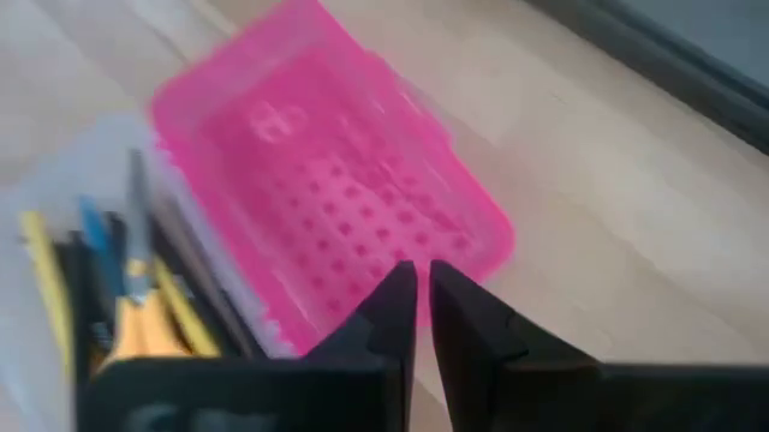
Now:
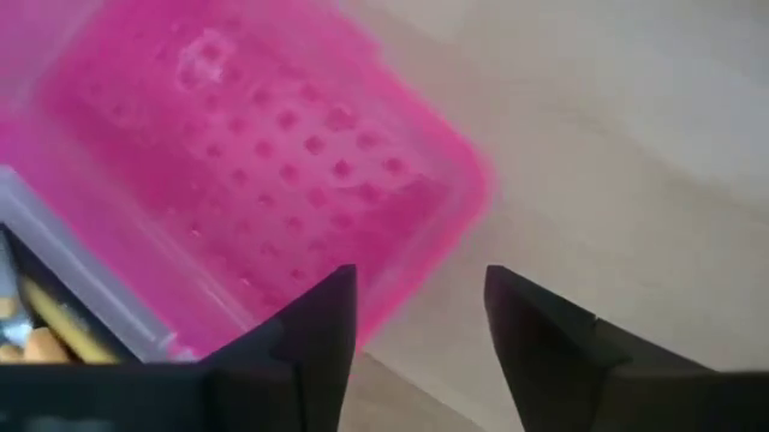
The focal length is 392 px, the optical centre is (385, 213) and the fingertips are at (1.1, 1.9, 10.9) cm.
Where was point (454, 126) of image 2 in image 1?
[492, 200]
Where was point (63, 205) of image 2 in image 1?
[203, 201]
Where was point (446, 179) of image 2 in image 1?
[480, 236]
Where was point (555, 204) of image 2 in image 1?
[558, 270]
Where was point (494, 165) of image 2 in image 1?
[517, 233]
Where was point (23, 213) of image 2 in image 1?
[182, 200]
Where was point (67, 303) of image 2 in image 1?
[180, 274]
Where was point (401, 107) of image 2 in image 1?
[456, 181]
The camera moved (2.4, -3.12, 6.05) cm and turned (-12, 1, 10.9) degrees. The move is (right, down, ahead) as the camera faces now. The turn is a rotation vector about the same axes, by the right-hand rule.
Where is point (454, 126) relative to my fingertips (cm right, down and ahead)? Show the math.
In image 1: (492, 200)
Lens distortion: small
Corrected for the turn = (492, 200) rotated by (12, -1, -10.9) degrees = (476, 96)
Shift in y = 96 - 126 = -30 px
Pixels from centre = 96 - 213 = -117 px
Depth = (focal length × move down - pixels from centre × move ahead) / shift = (392 × (-3.12) - (-117) × 6.05) / (-30) = (-1223.04 - (-707.85)) / (-30) = -515.19 / (-30) = 17.2 cm
Right of the camera = (x - centre x) × depth / focal length = (454 - 385) × 17.2 / 392 = 3.0 cm
Down from the camera = (y - centre y) × depth / focal length = (126 - 213) × 17.2 / 392 = -3.8 cm
From the fingertips = (right, down, depth) - fingertips = (3.0, -3.8, 17.2) - (1.1, 1.9, 10.9) = (1.9, -5.7, 6.3) cm
Would closing now pinch that exact spot? no
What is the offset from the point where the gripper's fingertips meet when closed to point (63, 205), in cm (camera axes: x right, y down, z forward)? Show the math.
In image 1: (203, 201)
Lens distortion: small
Corrected for the turn = (203, 201) rotated by (12, -1, -10.9) degrees = (184, 154)
Shift in x = 184 - 63 = 121 px
Pixels from centre = 184 - 385 = -201 px
Depth = (focal length × move right - pixels from centre × move ahead) / shift = (392 × 2.4 - (-201) × 6.05) / 121 = (940.8 - (-1216.05)) / 121 = 2156.85 / 121 = 17.8 cm
Right of the camera ≈ -14.8 cm
Down from the camera ≈ -0.3 cm
From the fingertips = (right, down, depth) - fingertips = (-14.8, -0.3, 17.8) - (1.1, 1.9, 10.9) = (-15.9, -2.2, 6.9) cm
Would closing now pinch that exact spot? no
